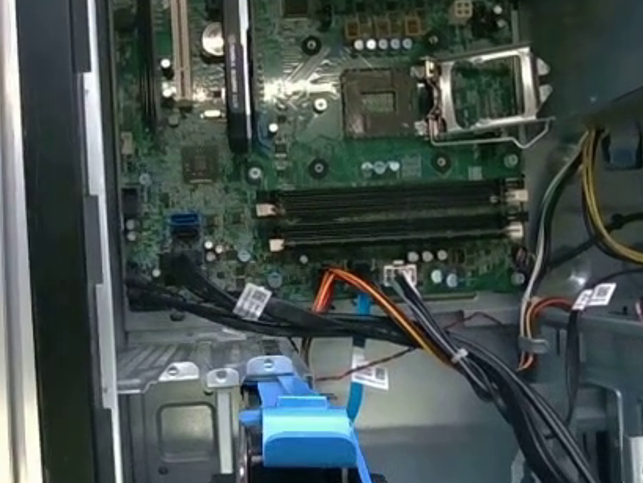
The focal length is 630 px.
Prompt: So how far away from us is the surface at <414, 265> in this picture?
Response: I'd estimate 38.2 cm.

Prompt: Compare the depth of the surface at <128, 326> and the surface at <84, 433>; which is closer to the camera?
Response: Pretty sure it's the surface at <84, 433>.

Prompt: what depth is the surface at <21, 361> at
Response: That's 37.3 cm.

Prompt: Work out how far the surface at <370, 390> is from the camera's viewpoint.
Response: Roughly 40.3 cm from the viewpoint.

